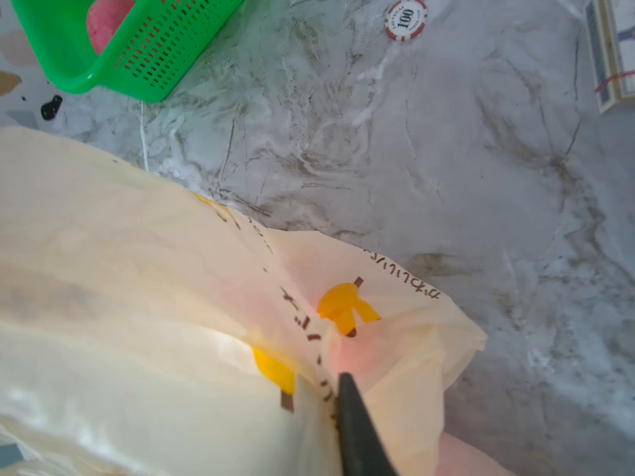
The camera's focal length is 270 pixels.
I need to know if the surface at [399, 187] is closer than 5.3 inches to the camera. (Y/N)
N
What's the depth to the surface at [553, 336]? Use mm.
209 millimetres
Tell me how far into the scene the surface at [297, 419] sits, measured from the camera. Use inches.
3 inches
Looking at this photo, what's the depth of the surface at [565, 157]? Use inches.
8 inches
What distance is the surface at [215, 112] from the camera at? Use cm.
34 centimetres
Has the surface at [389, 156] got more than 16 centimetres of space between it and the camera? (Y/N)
Y
